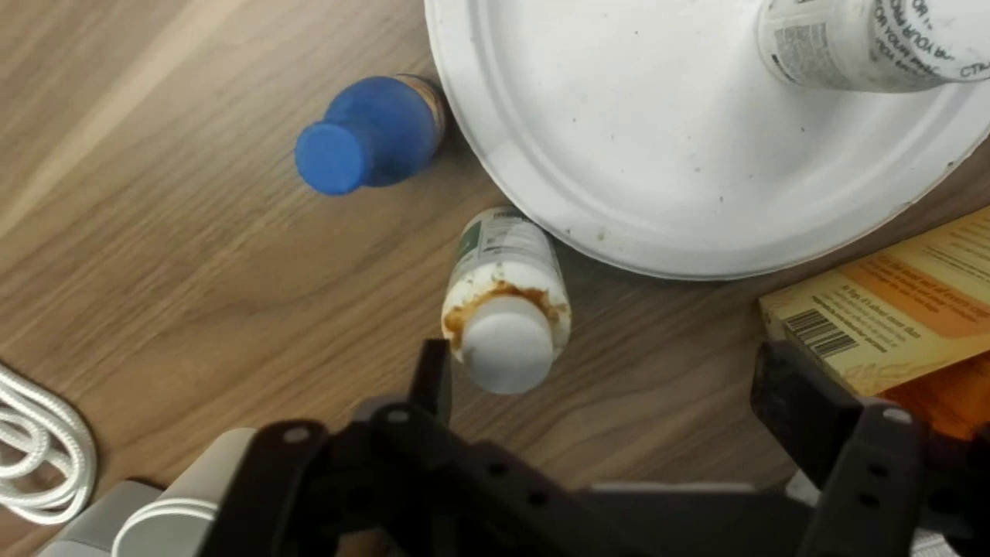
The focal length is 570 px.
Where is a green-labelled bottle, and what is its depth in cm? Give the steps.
Pixel: (506, 302)
Opposite edges: (448, 285), (571, 319)
Size in pixels = √((571 − 448)² + (319 − 285)²) = 128 px
Real size ≈ 4.0 cm
Distance from the camera = focal length × real size / size in pixels = 570 × 4.0 / 128 = 17.8 cm
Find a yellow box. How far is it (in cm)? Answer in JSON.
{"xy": [882, 302], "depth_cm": 21.3}
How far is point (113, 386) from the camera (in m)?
0.277
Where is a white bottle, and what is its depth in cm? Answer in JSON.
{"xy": [820, 46], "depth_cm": 17.4}
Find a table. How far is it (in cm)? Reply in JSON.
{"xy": [233, 309], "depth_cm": 26.1}
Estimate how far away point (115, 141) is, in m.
0.236
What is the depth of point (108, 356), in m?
0.271
